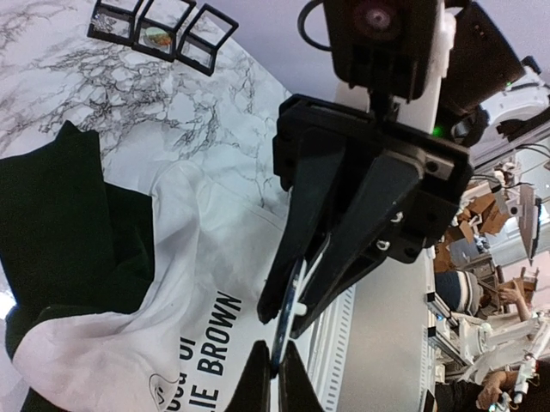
Query: Please tell me the depth of pixel (72, 279) as seen from the camera.
A: 0.200 m
B: 0.696 m
C: 0.373 m
D: 0.107 m
Result: A: 0.200 m
Query: Between pixel (389, 282) and pixel (199, 20), what's the distance?
A: 0.322 m
B: 0.683 m
Result: B: 0.683 m
Query: Is pixel (253, 181) or pixel (39, 207) the nearer one?
A: pixel (253, 181)
B: pixel (39, 207)
Result: B: pixel (39, 207)
Query: distance pixel (39, 207) and pixel (267, 184)
A: 1.351 m
B: 2.846 m
C: 0.641 m
D: 0.304 m
Result: D: 0.304 m
Query: Along the viewing direction, how far away is pixel (267, 184)?
A: 0.840 m
B: 0.431 m
C: 0.221 m
D: 0.113 m
Result: B: 0.431 m
